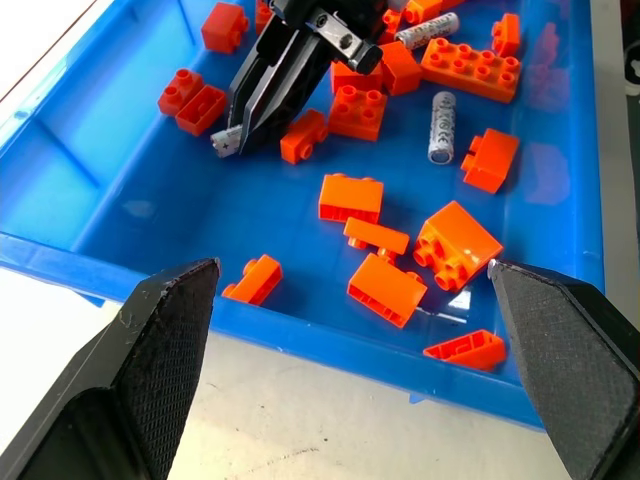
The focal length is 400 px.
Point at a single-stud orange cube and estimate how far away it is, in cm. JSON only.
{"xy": [347, 197], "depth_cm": 19.2}
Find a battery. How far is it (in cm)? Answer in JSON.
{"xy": [414, 37], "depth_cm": 25.1}
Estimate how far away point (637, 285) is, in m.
0.19
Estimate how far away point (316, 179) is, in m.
0.21
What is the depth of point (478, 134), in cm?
23.0
